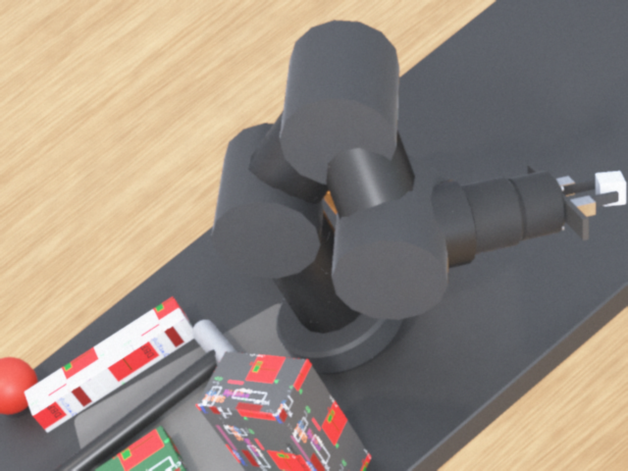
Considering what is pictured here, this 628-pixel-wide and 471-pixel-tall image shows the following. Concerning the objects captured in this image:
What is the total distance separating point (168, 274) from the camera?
6.005 ft

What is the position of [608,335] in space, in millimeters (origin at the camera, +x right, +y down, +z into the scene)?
(460, 155, 2336)

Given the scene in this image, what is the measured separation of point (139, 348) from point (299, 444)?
0.373 m

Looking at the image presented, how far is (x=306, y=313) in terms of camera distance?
157.8 centimetres

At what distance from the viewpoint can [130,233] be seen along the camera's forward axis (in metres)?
3.027

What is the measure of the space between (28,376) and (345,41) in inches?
23.83

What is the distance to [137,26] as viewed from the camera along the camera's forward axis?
11.747 ft

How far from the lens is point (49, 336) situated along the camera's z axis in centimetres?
290.6

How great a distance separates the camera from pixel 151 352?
5.634 ft

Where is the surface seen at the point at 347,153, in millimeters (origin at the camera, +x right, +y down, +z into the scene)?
(31, -76, 1384)

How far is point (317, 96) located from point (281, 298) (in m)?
0.418

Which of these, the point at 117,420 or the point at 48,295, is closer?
the point at 117,420

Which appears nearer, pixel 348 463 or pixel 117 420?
pixel 348 463

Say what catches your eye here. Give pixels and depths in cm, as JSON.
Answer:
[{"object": "block", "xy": [611, 184], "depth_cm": 145.9}, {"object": "hammer", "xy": [154, 401], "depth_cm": 164.6}]

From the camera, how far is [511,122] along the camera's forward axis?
1.763 metres

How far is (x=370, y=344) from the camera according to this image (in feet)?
5.169

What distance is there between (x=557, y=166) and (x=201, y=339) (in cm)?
44.4

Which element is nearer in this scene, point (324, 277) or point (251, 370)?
point (251, 370)
